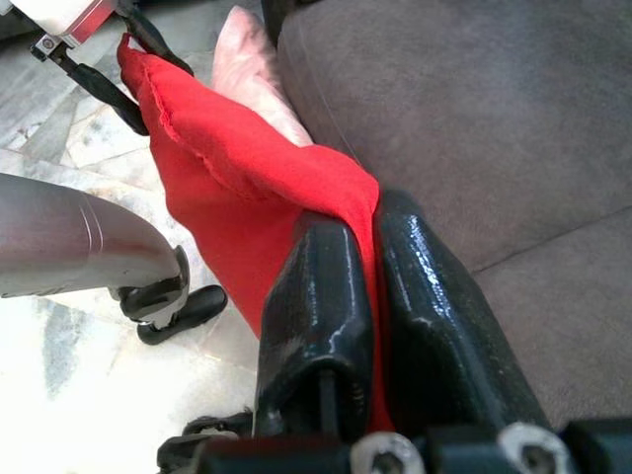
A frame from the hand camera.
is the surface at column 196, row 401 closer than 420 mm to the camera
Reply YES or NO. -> NO.
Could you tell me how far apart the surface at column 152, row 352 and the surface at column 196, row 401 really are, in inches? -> About 5.1 in, straight-line.
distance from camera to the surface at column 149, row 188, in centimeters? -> The depth is 87.6 cm.
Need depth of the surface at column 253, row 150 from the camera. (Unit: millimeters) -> The camera is 95 mm from the surface at column 253, row 150.
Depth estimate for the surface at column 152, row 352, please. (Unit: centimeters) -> Its depth is about 73.3 cm.
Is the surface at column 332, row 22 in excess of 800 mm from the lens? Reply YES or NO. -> NO.
